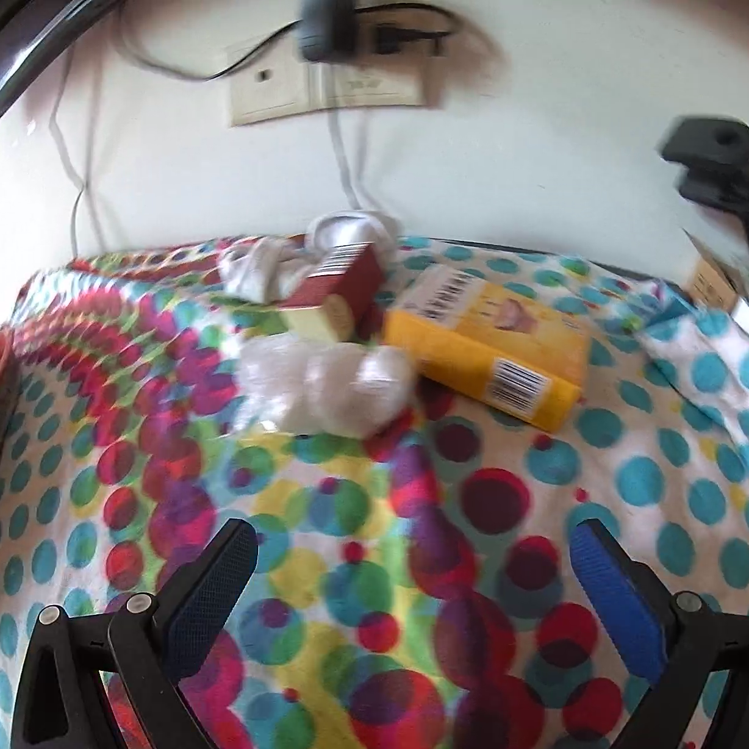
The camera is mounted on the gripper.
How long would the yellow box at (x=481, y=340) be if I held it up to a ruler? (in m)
0.085 m

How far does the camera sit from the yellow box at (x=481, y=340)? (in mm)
148 mm

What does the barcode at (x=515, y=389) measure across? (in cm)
2.3 cm

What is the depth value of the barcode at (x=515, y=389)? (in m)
0.153 m

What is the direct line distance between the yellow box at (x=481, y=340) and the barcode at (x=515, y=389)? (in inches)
1.0 in

